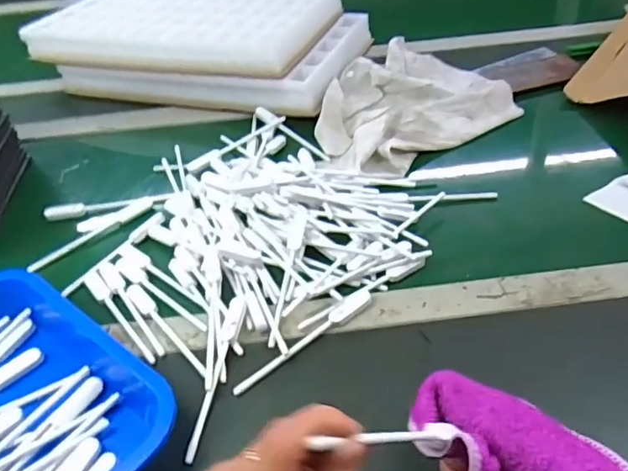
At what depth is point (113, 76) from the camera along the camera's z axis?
818 mm

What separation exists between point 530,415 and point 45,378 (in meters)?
0.40

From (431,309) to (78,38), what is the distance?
2.134 ft

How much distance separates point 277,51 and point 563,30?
0.48 metres

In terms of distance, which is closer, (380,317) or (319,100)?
(380,317)

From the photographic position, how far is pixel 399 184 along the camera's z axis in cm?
60.4

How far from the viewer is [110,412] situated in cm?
44.5

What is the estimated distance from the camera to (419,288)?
49.9 centimetres

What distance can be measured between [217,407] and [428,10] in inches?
36.23

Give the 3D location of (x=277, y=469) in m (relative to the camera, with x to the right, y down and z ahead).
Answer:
(-0.015, 0.098, 0.227)

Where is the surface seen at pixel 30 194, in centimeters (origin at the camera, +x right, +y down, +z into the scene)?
(-35.0, -5.1, 69.8)

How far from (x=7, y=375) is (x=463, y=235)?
1.438ft

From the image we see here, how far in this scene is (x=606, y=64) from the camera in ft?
2.26

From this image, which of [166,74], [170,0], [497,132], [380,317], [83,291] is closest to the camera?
[380,317]

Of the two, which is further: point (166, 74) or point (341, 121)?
point (166, 74)

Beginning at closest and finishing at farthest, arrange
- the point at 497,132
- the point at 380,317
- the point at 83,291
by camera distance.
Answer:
1. the point at 380,317
2. the point at 83,291
3. the point at 497,132

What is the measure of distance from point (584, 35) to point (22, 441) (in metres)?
0.88

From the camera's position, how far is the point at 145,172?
703mm

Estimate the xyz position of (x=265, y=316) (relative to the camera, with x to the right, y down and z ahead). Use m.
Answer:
(-0.043, 0.074, 0.492)

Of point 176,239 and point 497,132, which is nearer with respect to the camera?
point 176,239

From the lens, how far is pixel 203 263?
0.54 m

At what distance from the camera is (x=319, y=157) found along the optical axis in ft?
2.19

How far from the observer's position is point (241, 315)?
49.0cm
